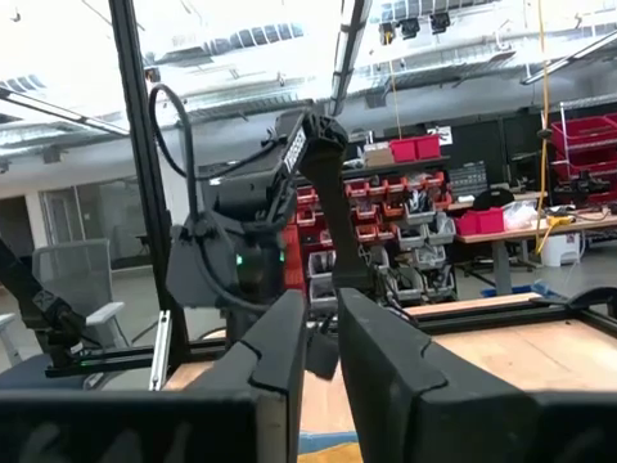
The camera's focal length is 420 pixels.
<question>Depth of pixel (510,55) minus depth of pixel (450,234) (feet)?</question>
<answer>6.9 feet</answer>
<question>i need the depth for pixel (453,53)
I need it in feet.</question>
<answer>13.7 feet</answer>
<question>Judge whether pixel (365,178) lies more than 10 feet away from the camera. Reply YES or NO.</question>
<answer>NO</answer>
